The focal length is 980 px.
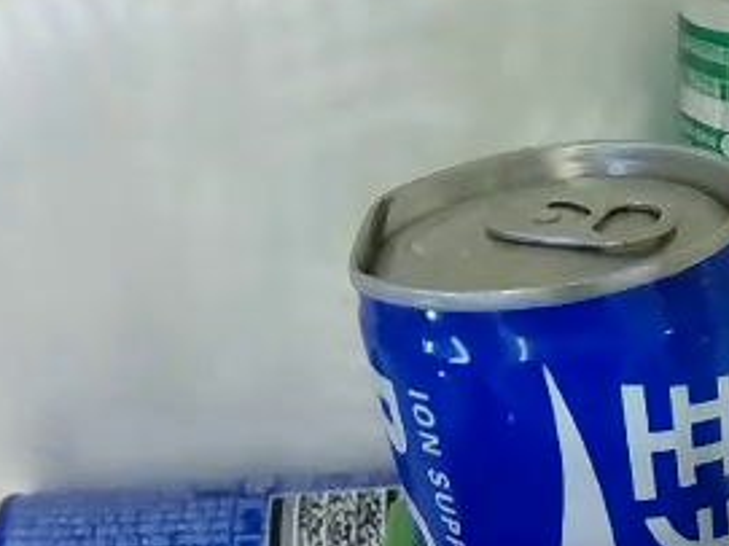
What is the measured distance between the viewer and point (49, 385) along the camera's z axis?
0.912 feet

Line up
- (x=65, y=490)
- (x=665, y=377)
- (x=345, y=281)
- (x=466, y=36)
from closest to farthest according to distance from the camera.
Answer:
(x=665, y=377), (x=466, y=36), (x=345, y=281), (x=65, y=490)

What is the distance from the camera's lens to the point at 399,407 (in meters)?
0.115

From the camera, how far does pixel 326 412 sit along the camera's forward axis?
0.905ft

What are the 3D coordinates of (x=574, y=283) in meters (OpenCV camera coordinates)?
(0.021, 0.001, 0.098)

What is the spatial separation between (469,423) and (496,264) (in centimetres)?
1.8

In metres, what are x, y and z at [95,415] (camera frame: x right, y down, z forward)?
(-0.081, 0.042, 0.282)

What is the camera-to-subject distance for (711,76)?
0.189 metres

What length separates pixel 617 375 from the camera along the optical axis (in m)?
0.100

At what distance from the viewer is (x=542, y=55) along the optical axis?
223 millimetres

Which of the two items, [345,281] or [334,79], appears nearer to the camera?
[334,79]

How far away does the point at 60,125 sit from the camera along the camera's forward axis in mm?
239

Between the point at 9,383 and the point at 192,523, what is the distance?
0.072 meters

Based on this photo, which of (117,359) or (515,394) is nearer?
(515,394)

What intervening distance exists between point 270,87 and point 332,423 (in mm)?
99

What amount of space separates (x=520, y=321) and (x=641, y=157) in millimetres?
38

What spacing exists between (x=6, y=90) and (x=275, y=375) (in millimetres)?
106

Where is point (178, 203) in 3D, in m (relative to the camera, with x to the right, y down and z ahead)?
(-0.048, -0.018, 0.248)

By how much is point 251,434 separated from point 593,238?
7.49 inches

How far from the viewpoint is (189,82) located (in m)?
0.233

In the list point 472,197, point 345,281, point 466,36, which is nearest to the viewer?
point 472,197

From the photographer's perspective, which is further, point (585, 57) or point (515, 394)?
point (585, 57)

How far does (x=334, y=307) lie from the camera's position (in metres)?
0.260
